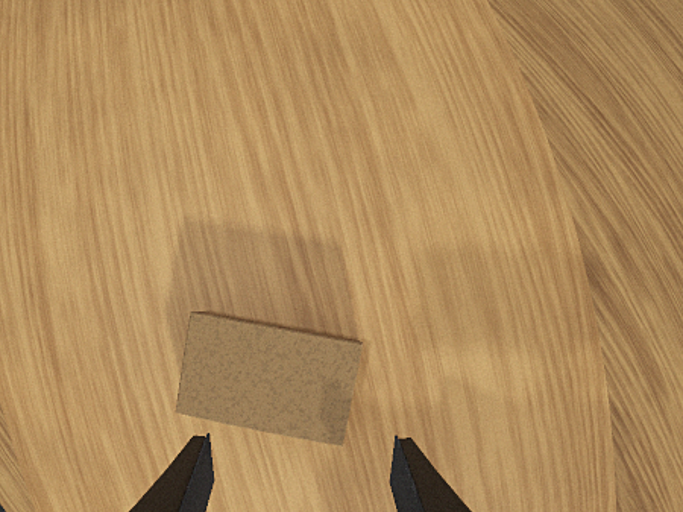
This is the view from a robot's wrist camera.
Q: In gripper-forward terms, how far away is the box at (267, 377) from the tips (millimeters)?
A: 111 mm
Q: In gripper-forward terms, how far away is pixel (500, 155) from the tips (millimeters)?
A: 162 mm
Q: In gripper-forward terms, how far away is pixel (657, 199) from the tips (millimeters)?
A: 155 mm
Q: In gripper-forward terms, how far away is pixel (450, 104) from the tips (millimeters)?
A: 172 mm
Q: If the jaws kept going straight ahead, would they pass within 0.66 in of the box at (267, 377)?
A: nope
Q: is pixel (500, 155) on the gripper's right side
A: yep
